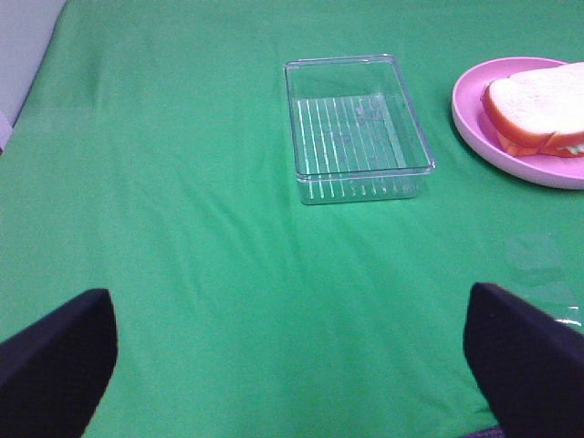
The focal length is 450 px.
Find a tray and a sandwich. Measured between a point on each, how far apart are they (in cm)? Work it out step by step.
Tray: at (355, 127), depth ≈ 53.5 cm
Sandwich: at (544, 109), depth ≈ 49.5 cm
Difference in the image plane ≈ 20.0 cm
Depth difference = 53.5 − 49.5 = 4.0 cm
Straight-line distance = √(difference in the image plane² + depth difference²) = √(20.0² + 4.0²) = 20.4 cm
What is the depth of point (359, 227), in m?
0.44
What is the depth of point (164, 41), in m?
0.66
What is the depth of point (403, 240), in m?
0.43
